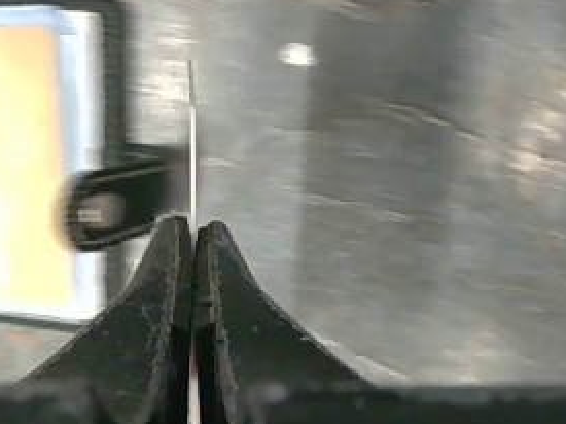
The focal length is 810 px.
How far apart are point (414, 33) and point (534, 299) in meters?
0.08

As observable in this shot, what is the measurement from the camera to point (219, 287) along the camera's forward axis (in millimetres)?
110

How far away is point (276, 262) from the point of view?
0.781ft

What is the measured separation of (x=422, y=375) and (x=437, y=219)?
0.05 m

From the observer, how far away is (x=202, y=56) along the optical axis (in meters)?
0.23

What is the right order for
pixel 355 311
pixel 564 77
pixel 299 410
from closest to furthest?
pixel 299 410, pixel 564 77, pixel 355 311

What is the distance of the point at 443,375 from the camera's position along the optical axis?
0.776ft

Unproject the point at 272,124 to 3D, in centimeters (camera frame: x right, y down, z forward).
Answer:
(-0.3, -2.5, 22.8)

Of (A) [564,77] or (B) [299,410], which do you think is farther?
(A) [564,77]

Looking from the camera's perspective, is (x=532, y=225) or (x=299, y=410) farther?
(x=532, y=225)

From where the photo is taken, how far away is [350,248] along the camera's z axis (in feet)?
0.76

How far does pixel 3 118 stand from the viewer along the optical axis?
9.23 inches

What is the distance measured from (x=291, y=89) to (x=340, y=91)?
0.01 metres

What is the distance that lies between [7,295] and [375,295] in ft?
0.38

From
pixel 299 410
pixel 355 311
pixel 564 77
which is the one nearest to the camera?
pixel 299 410

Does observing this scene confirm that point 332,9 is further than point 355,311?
No

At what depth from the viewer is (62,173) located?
23.8cm

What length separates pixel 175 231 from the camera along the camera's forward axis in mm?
139

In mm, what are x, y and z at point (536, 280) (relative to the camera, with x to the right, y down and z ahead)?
(67, 18, 225)

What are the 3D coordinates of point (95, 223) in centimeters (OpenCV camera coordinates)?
(-4.8, 0.3, 20.4)

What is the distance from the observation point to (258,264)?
0.785 feet

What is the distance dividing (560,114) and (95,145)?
5.11 inches

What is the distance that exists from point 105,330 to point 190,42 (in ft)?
0.48
